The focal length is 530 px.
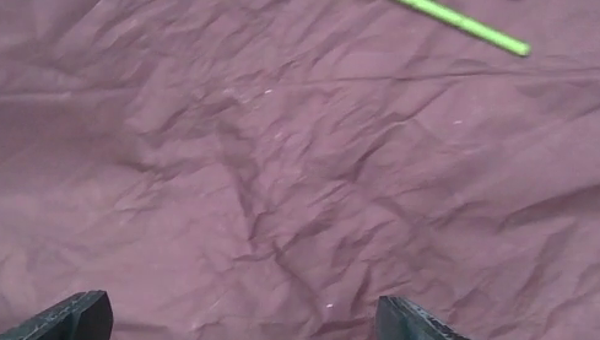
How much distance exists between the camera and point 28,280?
11.03 inches

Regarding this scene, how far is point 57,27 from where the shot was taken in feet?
0.944

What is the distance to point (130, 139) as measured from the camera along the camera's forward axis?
0.275 metres

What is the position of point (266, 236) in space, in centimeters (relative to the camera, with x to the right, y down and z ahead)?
(-1.7, 3.3, 26.1)

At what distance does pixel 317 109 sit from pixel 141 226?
10.8 centimetres

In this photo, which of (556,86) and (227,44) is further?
(227,44)

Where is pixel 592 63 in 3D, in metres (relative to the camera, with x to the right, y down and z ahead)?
(0.121, -0.044, 0.230)

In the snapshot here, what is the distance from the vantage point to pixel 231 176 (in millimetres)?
265

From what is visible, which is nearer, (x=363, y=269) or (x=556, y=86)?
(x=556, y=86)

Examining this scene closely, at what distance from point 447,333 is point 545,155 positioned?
15.3 cm

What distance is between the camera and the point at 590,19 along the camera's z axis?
0.230 m

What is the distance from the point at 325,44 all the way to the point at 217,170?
80 mm

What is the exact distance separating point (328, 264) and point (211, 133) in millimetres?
88

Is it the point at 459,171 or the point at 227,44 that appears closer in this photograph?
the point at 459,171

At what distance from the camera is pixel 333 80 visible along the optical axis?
25.7cm

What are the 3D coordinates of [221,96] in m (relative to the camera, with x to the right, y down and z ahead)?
(-0.040, -0.036, 0.267)

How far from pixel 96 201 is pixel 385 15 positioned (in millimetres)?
172

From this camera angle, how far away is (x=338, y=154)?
0.843 feet

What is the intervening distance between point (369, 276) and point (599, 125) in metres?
0.118

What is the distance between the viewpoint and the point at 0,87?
0.294 meters

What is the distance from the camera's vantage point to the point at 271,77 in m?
0.263
